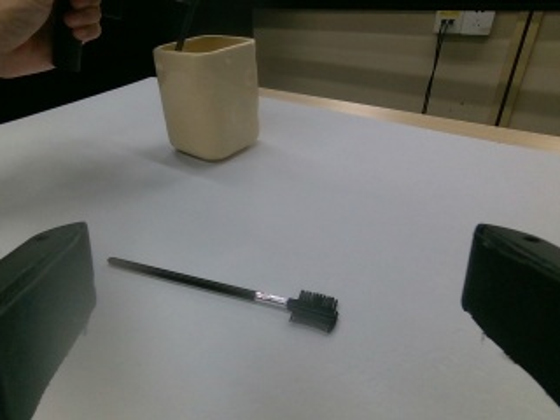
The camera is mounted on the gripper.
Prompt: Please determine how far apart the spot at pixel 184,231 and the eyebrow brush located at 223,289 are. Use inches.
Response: 2.9 inches

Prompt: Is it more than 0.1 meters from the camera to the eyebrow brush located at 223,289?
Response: yes

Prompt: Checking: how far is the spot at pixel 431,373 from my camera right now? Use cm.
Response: 19.3 centimeters

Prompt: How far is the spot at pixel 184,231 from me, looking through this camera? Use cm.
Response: 29.4 centimeters

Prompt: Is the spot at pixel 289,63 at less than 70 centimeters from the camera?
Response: no

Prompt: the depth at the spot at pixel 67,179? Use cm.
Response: 37.0 centimeters

